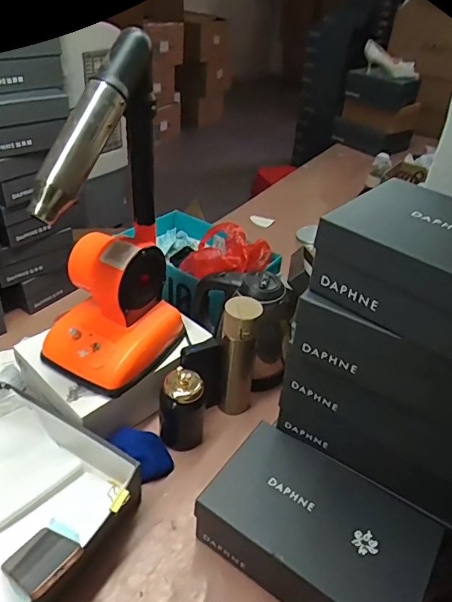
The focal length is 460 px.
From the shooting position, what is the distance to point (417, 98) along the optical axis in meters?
1.965

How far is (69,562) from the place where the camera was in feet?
1.828

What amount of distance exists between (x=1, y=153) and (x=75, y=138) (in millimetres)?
334

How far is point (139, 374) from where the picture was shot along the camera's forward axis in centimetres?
77.5

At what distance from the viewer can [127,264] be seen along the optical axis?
2.364 feet

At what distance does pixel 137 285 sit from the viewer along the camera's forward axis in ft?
2.562

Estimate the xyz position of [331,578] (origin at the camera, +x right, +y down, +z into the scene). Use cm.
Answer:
(13.1, 34.3, 57.0)

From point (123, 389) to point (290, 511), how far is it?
32.4 cm

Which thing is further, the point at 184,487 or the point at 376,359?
the point at 184,487

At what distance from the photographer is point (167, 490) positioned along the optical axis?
0.755 m

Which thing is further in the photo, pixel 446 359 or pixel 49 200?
pixel 49 200

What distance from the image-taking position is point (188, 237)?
120.0cm

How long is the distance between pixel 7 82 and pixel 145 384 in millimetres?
584

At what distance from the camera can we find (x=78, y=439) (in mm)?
777

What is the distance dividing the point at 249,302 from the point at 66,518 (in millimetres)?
433

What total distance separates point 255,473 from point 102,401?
0.889 feet

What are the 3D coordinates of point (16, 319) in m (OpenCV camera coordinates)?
(-0.481, 0.043, 1.059)

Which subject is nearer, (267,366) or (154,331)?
(154,331)

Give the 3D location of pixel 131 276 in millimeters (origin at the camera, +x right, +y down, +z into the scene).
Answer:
(-155, -40, 757)

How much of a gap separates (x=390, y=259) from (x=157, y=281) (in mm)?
456

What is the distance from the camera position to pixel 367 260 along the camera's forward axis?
1.587 feet

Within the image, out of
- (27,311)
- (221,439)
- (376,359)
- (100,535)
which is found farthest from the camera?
(27,311)

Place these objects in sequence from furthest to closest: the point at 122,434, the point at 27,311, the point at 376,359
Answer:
the point at 27,311
the point at 122,434
the point at 376,359
